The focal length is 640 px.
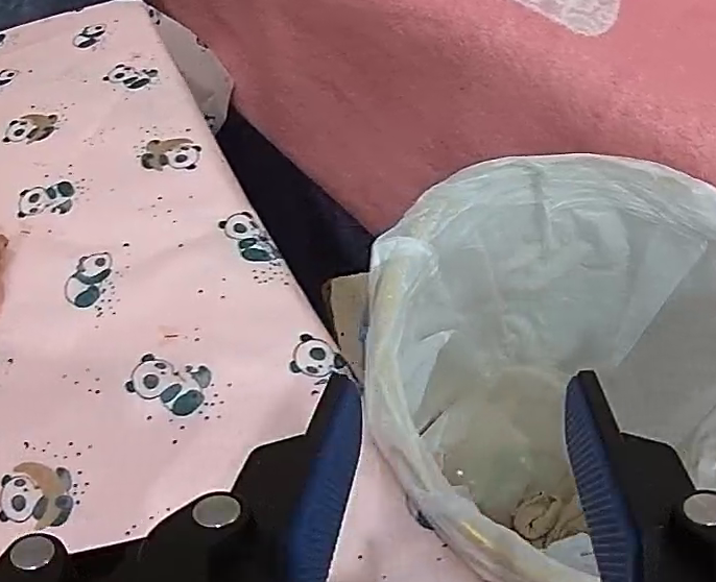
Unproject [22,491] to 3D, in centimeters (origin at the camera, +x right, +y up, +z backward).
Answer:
(-14.1, -8.5, -23.2)

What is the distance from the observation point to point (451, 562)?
0.227 metres

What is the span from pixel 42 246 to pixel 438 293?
21.3cm

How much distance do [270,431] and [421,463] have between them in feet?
0.206

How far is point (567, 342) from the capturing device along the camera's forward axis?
0.449 meters

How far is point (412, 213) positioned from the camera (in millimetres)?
305

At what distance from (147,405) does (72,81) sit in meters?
0.247

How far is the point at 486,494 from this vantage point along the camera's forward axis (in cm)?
44.0

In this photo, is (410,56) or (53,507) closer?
(53,507)

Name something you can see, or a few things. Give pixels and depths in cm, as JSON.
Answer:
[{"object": "panda-print cloth", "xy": [63, 379], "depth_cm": 26.4}]

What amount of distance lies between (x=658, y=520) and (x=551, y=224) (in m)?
0.307

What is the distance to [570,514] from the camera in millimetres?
410

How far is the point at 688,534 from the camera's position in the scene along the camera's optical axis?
2.89 inches

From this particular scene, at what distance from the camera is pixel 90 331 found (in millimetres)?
279

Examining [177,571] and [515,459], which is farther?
[515,459]

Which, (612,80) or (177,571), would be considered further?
(612,80)

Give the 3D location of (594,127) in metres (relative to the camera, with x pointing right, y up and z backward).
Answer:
(0.145, 0.100, -0.367)

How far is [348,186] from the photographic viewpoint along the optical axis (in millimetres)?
563
